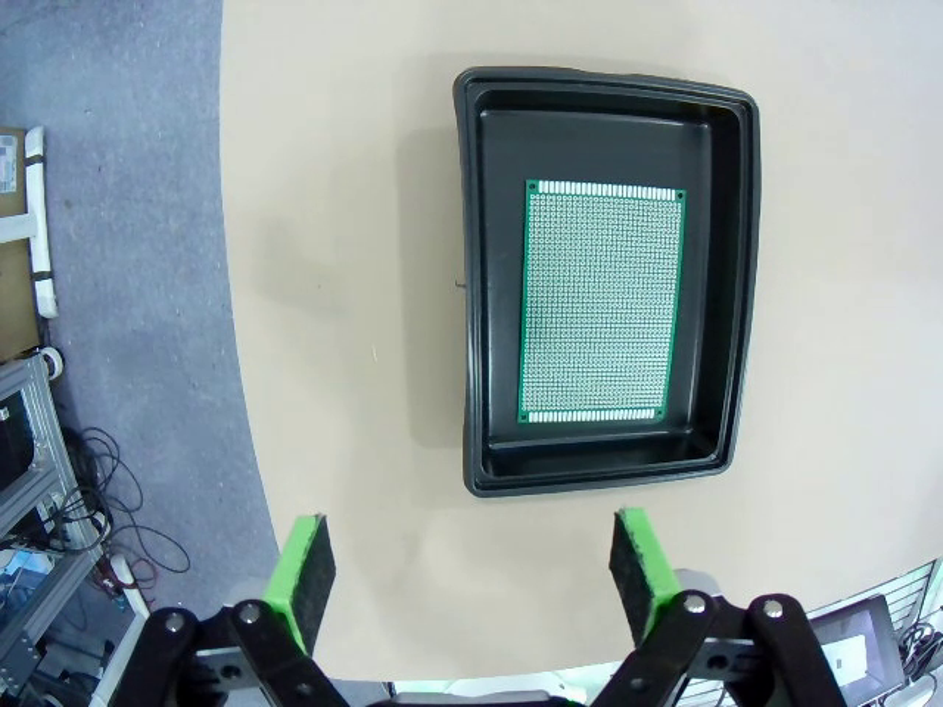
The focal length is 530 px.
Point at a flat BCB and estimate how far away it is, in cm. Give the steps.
Position in the image: (603, 302)
Edge pixels: (597, 420), (606, 184)
Size in the image = sqrt((606 - 597)^2 + (420 - 184)^2) = 236 px
True size ≈ 11.9 cm
Distance from the camera = focal length * true size / size in the image = 530 * 11.9 / 236 = 26.7 cm
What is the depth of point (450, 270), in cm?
24.4
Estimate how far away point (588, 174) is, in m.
0.232
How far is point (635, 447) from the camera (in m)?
0.268
